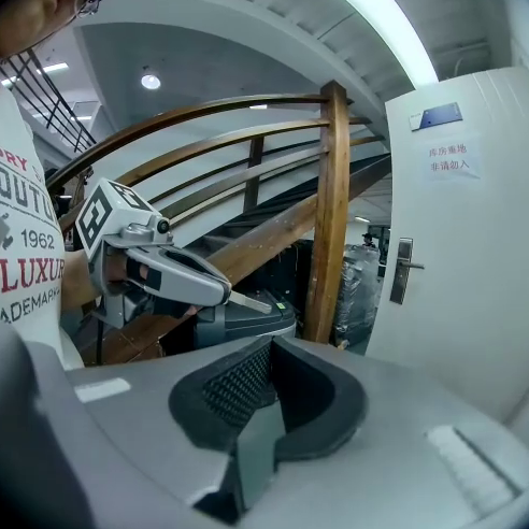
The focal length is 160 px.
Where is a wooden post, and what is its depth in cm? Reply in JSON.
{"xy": [331, 211], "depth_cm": 99.0}
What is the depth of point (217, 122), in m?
1.785
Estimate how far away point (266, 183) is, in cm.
230.8
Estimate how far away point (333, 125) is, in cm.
91.6
